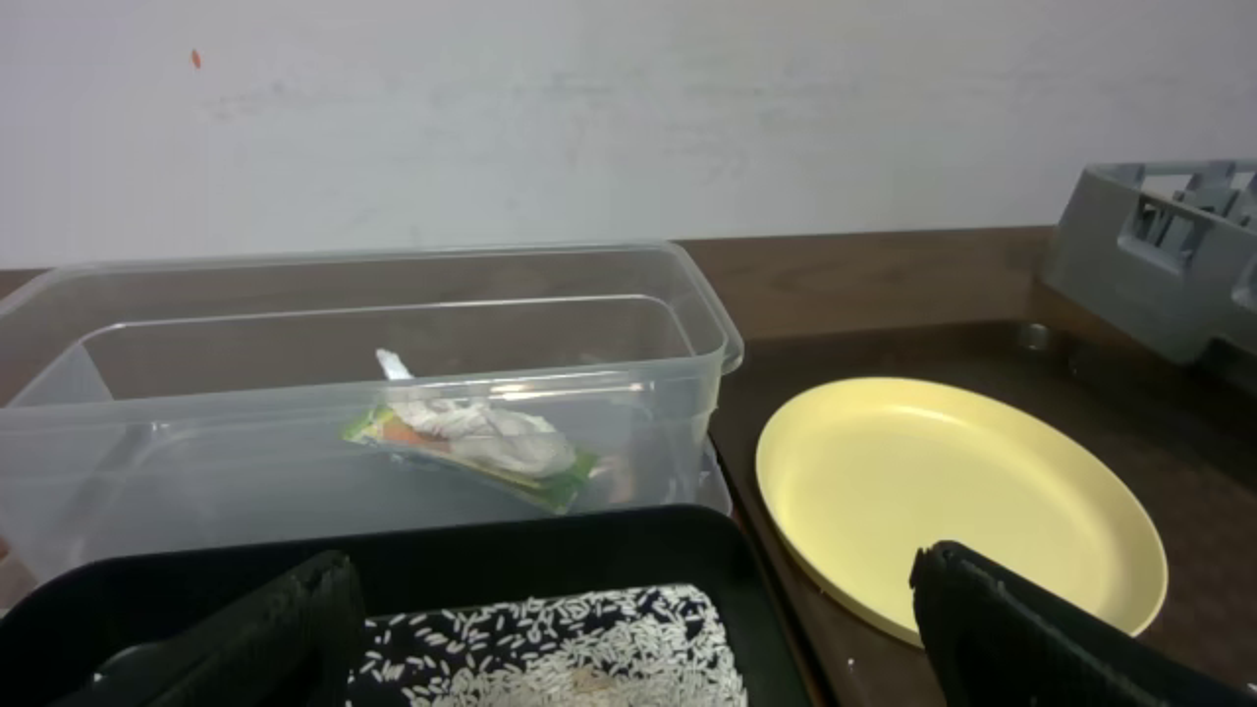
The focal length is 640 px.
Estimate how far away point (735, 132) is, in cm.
58.1
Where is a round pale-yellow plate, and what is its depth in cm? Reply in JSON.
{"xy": [906, 464], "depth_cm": 35.2}
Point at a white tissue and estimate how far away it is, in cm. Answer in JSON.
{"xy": [507, 440], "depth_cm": 25.8}
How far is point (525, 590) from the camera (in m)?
0.272
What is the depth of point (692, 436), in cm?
28.3
